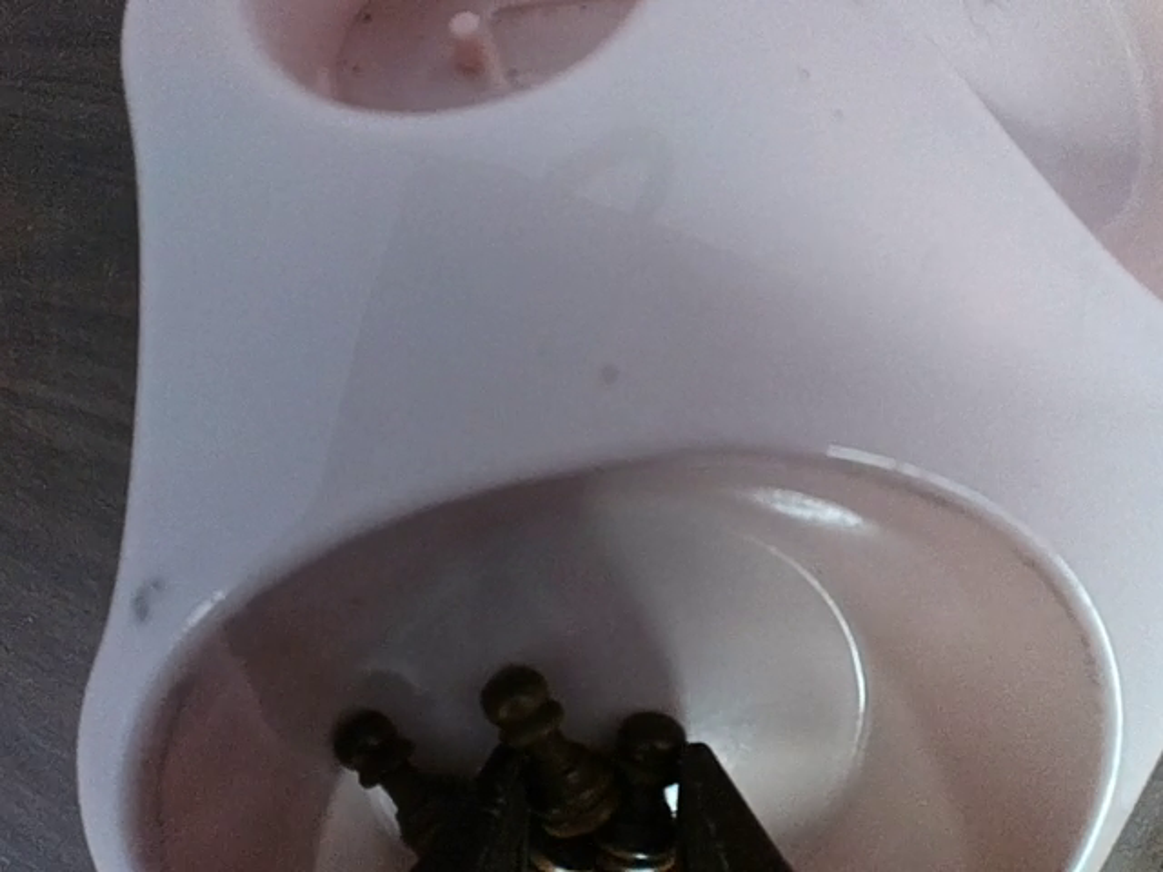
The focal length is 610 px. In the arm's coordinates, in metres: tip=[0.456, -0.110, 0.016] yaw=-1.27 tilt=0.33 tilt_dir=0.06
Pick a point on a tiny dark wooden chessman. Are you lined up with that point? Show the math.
Tiny dark wooden chessman: at (551, 807)
Where the gripper would land: (604, 770)
Gap right in the picture: about -0.009 m
Gap up in the picture: about -0.001 m
Picture right, in the arm's axes = (cos(yaw), sin(yaw)) = (cos(-1.27), sin(-1.27)) = (0.296, -0.955)
Picture up, in the arm's axes = (-sin(yaw), cos(yaw)) = (0.955, 0.296)
Move = gap right * picture right + gap up * picture up = -0.009 * (0.296, -0.955) + (-0.001) * (0.955, 0.296) = (-0.004, 0.008) m
Target = tip + move = (0.456, -0.110) + (-0.004, 0.008) = (0.452, -0.102) m
Distance to move = sqrt((-0.004)^2 + 0.008^2) = 0.009 m
Lined up (within 0.02 m)? 0.009 < 0.02, so yes
